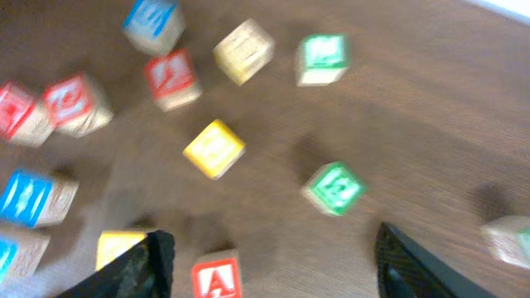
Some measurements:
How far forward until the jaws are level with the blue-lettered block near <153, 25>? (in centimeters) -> Roughly 17.3 centimeters.
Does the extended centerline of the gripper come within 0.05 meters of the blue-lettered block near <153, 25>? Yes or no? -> No.
